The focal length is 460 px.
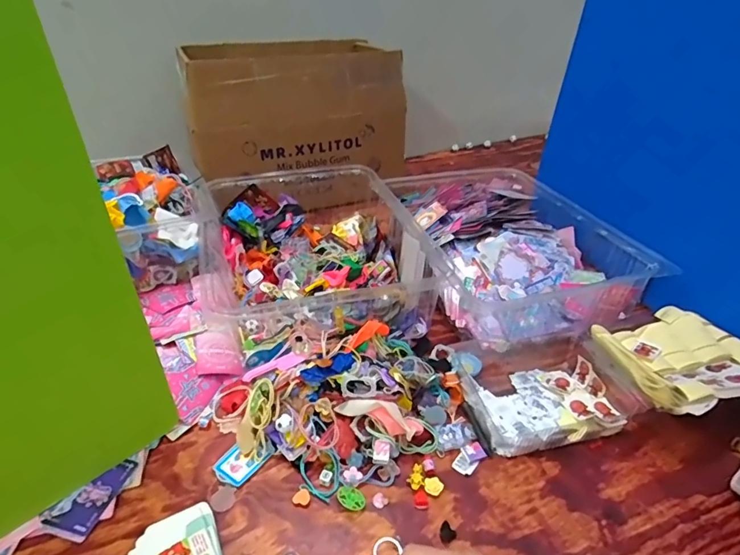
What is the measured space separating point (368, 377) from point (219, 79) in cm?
70.0

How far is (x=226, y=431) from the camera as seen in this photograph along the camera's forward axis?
0.590m

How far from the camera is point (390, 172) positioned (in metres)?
1.186

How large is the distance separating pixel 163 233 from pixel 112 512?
1.426 feet

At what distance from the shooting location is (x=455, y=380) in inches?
24.89

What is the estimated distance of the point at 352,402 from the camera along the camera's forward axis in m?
0.557

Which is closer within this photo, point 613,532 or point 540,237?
point 613,532

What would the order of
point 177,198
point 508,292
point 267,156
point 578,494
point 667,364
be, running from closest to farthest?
point 578,494 < point 667,364 < point 508,292 < point 177,198 < point 267,156

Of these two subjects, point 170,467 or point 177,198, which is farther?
point 177,198

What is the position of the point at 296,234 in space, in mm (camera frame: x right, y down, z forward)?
(-145, -84, 900)

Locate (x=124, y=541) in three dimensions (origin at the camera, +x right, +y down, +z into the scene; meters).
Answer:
(-0.257, 0.276, 0.480)

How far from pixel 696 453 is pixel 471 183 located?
634mm

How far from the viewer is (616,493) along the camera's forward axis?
1.717 ft

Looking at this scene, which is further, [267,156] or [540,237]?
[267,156]

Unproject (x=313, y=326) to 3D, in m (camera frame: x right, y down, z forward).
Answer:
(-0.083, 0.073, 0.677)

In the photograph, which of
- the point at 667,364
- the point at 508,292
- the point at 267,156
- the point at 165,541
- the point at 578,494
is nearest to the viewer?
the point at 165,541

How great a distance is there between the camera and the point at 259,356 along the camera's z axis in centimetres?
63.9

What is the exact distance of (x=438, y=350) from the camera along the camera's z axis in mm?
705

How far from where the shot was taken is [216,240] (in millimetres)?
782

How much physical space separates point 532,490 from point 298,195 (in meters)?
0.795

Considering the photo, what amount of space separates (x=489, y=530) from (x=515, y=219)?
59.5 cm

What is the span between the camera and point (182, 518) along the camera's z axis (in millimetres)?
483

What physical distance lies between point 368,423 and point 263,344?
0.642 feet
